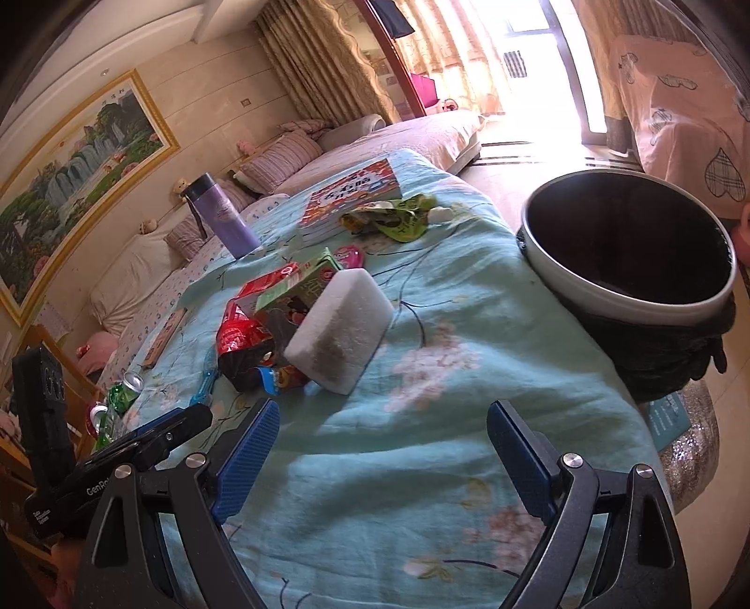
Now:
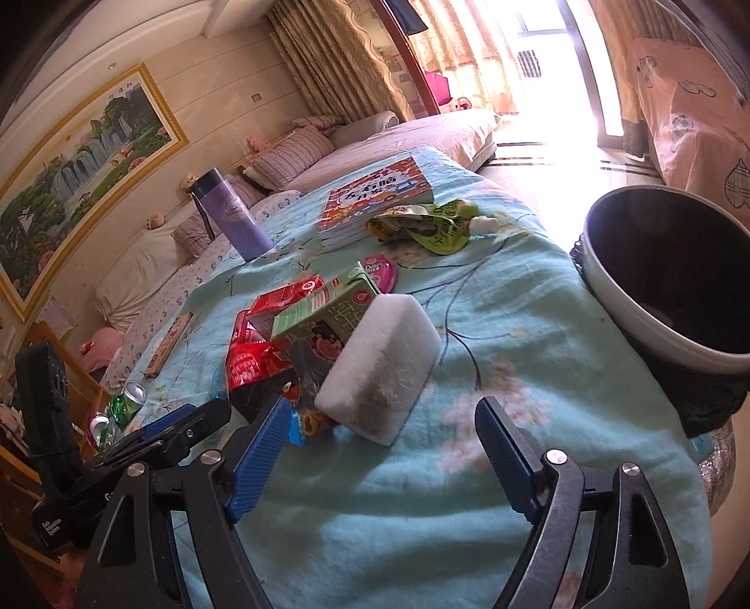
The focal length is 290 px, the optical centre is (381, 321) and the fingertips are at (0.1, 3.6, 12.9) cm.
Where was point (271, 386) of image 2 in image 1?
[254, 357]
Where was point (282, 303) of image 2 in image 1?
[265, 286]
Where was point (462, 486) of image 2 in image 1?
[405, 423]
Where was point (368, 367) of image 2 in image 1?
[325, 323]
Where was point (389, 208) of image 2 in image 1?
[361, 204]
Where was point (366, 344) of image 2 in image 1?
[325, 307]
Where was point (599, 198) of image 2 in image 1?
[545, 183]
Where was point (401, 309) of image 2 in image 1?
[355, 279]
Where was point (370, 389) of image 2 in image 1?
[327, 341]
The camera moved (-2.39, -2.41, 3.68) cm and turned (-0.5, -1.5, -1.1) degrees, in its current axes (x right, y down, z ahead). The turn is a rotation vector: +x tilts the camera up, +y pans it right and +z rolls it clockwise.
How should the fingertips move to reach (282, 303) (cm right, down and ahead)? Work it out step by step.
In image 1: (265, 286)
Lens distortion: too large to triangulate
Depth ≈ 24.4 cm
Right of the camera ≈ -8.7 cm
Down from the camera ≈ -1.6 cm
From the fingertips = (right, down, depth) - fingertips = (-8.7, -1.6, 24.4) - (0.1, 3.6, 12.9) = (-8.8, -5.2, 11.5) cm
Is that point where the fingertips would close? no
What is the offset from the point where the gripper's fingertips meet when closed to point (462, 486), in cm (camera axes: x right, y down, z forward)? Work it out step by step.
In image 1: (405, 423)
Lens distortion: too large to triangulate
Depth ≈ 12.3 cm
Right of the camera ≈ 4.1 cm
Down from the camera ≈ 8.2 cm
From the fingertips = (right, down, depth) - fingertips = (4.1, 8.2, 12.3) - (0.1, 3.6, 12.9) = (4.0, 4.6, -0.6) cm
Is that point where the fingertips would close? no
